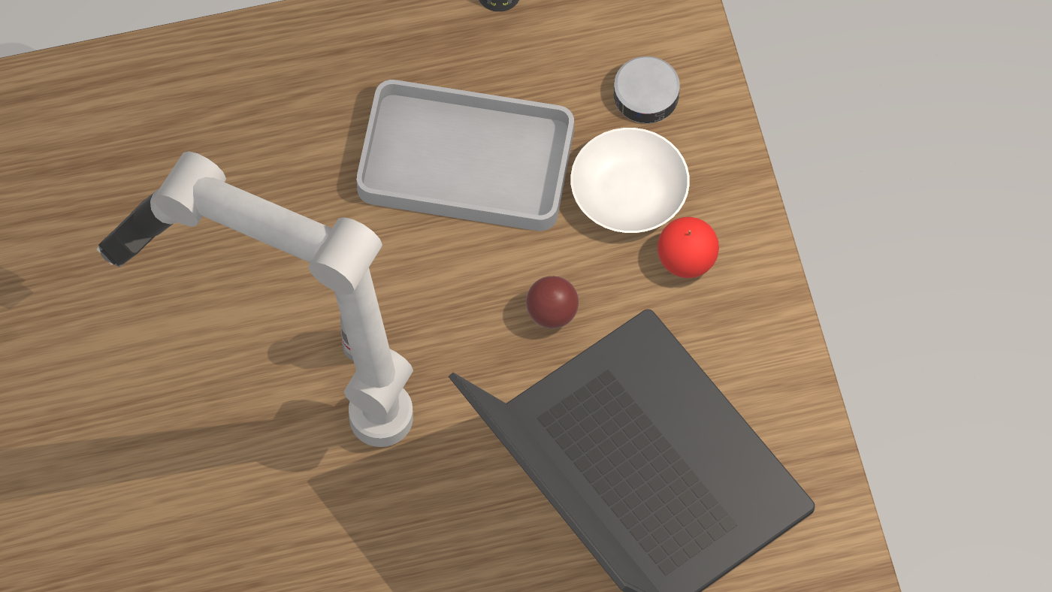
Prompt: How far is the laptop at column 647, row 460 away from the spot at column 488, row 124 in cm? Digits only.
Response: 52

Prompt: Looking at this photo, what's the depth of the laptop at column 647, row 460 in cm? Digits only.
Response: 467

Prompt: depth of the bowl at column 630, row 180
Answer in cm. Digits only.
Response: 485

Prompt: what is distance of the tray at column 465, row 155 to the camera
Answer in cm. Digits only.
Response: 486

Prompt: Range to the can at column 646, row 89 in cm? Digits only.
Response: 487

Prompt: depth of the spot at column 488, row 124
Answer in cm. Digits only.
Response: 488

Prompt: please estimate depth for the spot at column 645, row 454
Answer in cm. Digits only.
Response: 467

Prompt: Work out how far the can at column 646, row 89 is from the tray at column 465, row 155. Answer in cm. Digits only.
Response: 25

